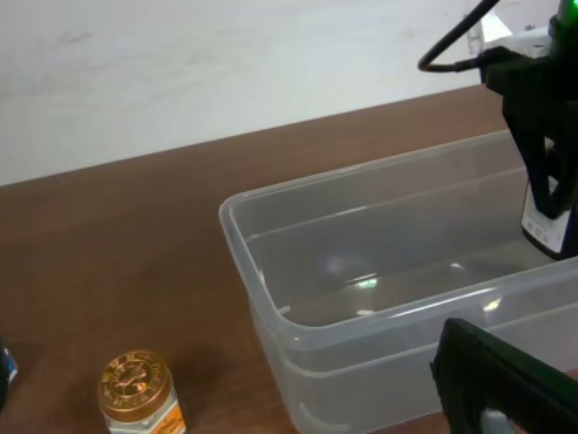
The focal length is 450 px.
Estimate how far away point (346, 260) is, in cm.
33.9
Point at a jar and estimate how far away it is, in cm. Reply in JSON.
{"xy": [139, 407], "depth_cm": 22.7}
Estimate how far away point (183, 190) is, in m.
0.524
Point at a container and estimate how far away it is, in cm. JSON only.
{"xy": [380, 247], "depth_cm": 34.1}
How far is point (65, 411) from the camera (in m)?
0.286
